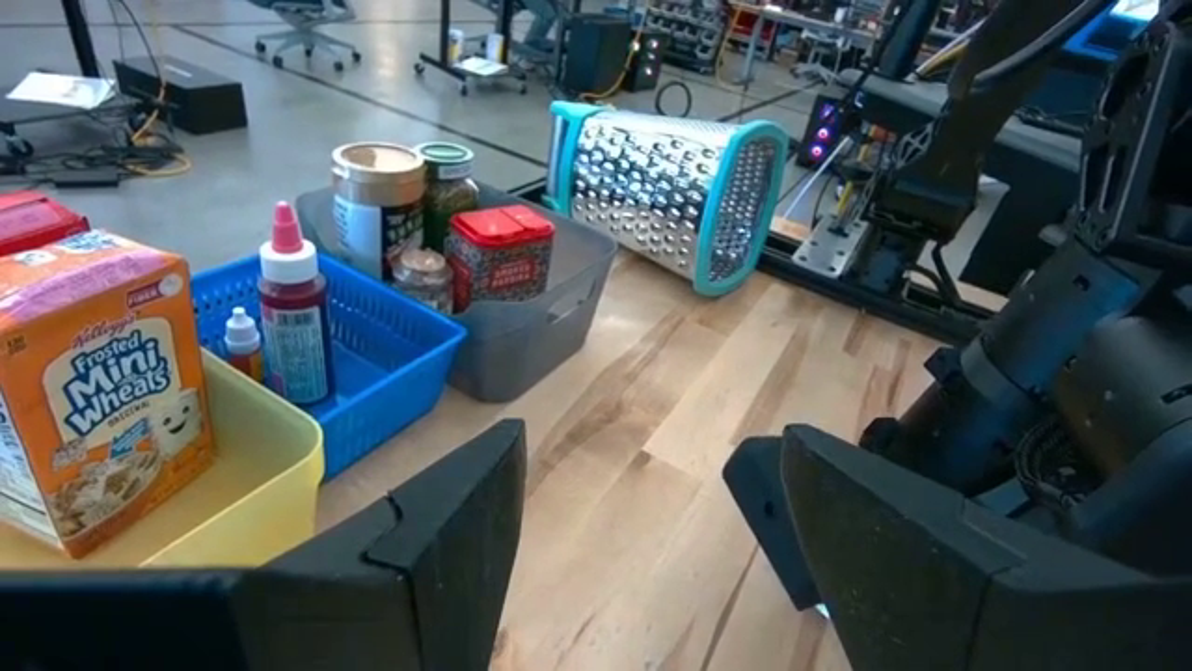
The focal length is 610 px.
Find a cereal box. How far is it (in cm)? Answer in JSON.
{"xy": [105, 427], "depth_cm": 24.5}
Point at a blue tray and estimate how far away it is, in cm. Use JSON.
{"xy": [395, 342], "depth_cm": 38.1}
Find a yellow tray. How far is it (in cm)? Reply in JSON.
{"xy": [237, 515], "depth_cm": 22.3}
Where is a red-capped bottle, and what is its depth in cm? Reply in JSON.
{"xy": [291, 286], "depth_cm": 31.7}
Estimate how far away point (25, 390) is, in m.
0.211
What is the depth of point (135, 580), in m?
0.035
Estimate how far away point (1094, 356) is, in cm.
16.9
